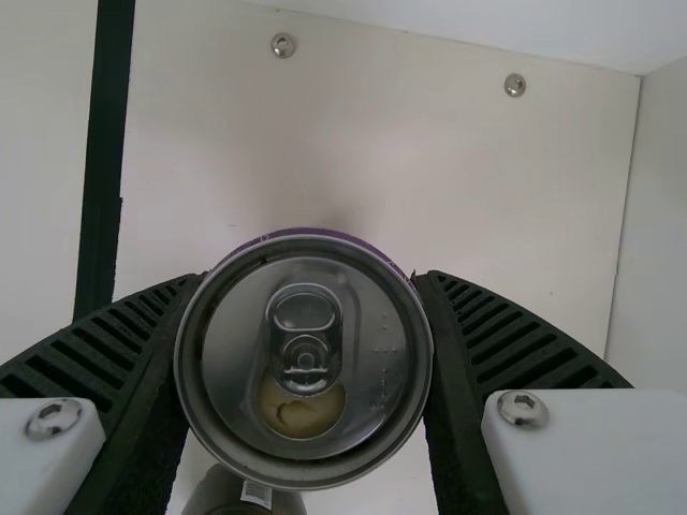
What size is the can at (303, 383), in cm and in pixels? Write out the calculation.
Physical size ≈ 5.3 cm
Edge pixels: (303, 229), (303, 489)
Apparent size = 489 - 229 = 260 px
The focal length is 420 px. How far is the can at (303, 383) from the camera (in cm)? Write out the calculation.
Depth = focal length · physical size / apparent size = 420 · 5.3 / 260 = 8.6 cm
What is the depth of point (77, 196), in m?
0.222
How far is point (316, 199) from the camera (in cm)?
23.9
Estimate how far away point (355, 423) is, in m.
0.087
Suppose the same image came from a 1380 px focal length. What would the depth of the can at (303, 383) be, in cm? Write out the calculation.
Depth = focal length · physical size / apparent size = 1380 · 5.3 / 260 = 28.1 cm
